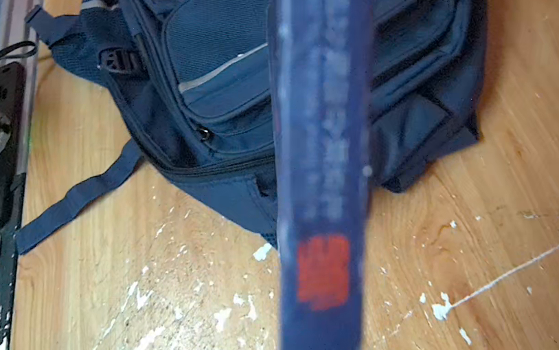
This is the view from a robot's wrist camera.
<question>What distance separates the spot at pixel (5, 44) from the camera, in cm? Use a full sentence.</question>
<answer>Along the camera's viewing axis, the spot at pixel (5, 44) is 60.5cm out.</answer>
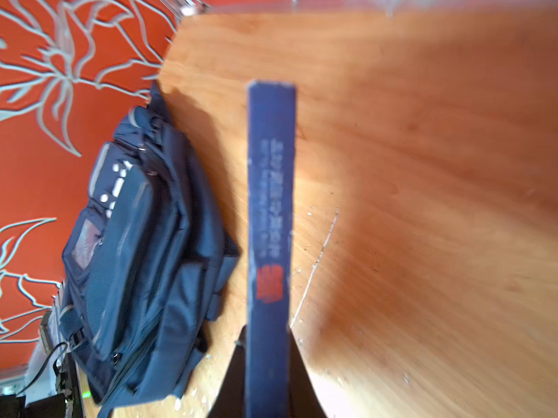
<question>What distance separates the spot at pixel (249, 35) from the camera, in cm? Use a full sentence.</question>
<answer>Along the camera's viewing axis, the spot at pixel (249, 35) is 35.5cm out.</answer>
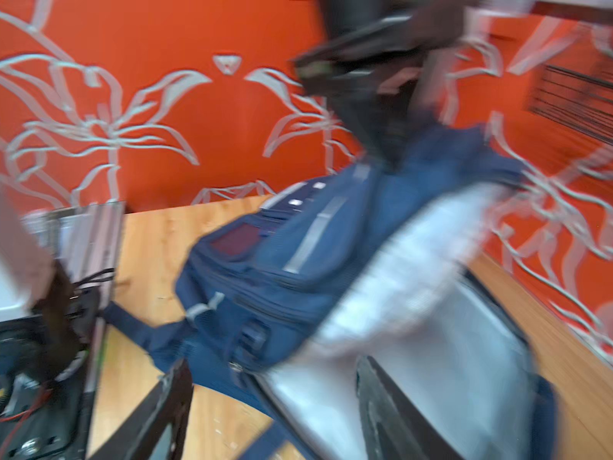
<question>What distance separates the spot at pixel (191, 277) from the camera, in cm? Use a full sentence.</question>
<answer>Along the camera's viewing axis, the spot at pixel (191, 277) is 34.2cm out.</answer>
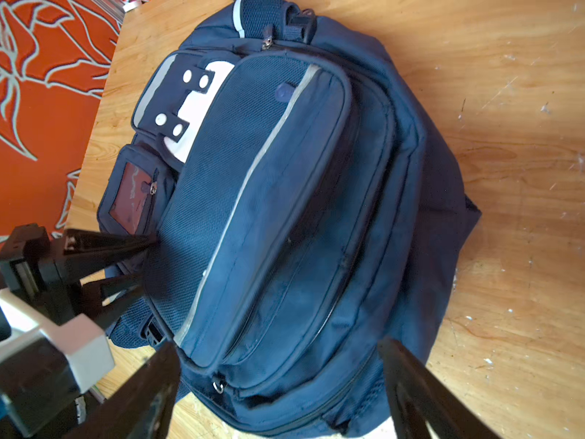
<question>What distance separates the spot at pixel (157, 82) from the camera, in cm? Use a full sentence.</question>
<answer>Along the camera's viewing axis, the spot at pixel (157, 82) is 31.7cm out.</answer>
